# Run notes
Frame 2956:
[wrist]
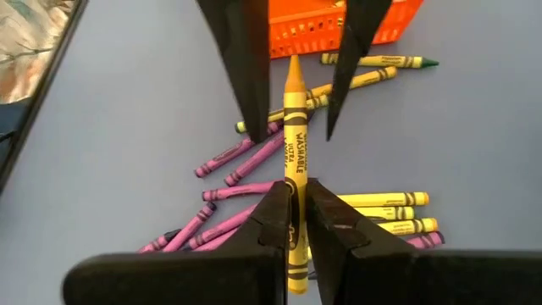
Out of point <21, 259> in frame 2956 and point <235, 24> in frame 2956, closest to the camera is point <235, 24> in frame 2956.
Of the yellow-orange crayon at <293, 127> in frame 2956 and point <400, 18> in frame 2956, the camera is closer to the yellow-orange crayon at <293, 127> in frame 2956.
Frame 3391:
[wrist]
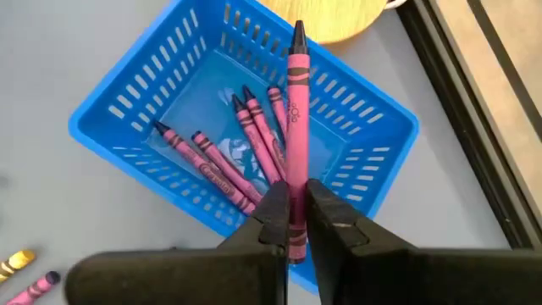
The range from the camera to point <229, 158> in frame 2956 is 9.0 inches.
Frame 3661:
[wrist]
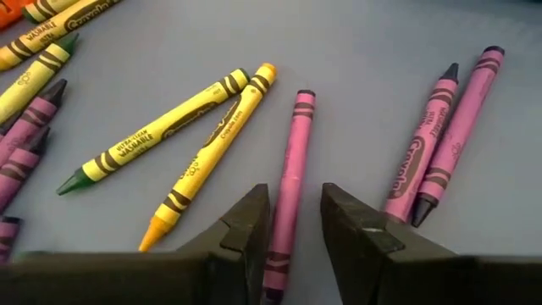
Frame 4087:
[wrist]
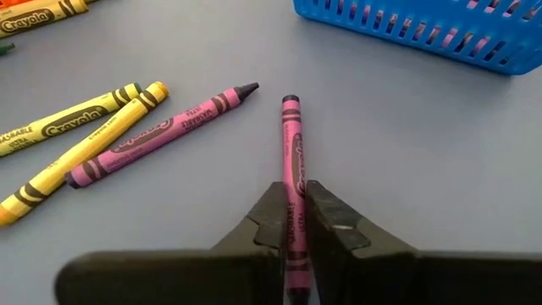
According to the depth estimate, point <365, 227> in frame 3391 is 2.8 inches from the camera.
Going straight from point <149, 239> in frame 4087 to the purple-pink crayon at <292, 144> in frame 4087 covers 2.6 inches.
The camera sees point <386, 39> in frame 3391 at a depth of 9.0 inches.
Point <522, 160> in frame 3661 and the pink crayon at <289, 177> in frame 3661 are 3.5 inches apart.
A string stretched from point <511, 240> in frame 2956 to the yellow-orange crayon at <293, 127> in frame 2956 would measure 6.6 inches.
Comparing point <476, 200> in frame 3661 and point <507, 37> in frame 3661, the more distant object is point <507, 37> in frame 3661.
